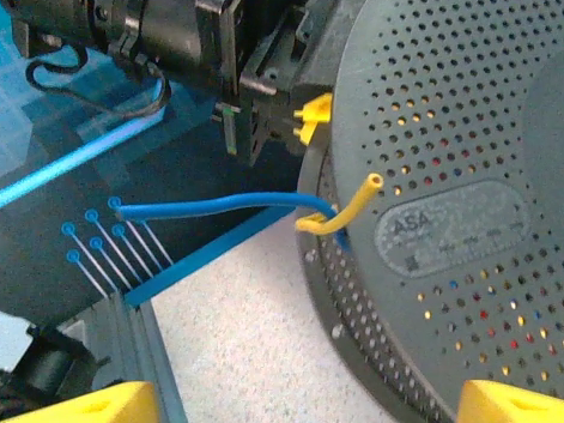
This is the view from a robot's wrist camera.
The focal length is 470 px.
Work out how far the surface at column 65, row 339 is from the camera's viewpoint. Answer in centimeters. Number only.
40.2
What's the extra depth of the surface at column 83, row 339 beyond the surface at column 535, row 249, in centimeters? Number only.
53.2
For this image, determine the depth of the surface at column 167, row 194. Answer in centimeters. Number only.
71.5
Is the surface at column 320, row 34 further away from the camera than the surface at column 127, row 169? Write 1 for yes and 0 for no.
0
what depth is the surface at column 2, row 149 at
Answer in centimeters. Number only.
61.5
